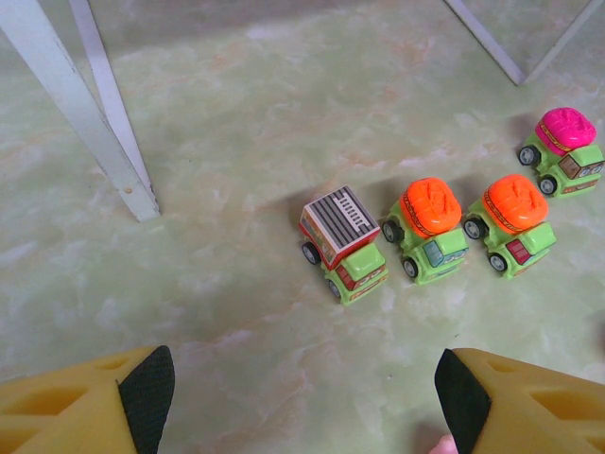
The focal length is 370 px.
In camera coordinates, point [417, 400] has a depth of 18 centimeters.
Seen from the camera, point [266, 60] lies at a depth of 26 centimeters.
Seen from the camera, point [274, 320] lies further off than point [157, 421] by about 10 centimeters.
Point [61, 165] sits 21 centimeters from the camera.
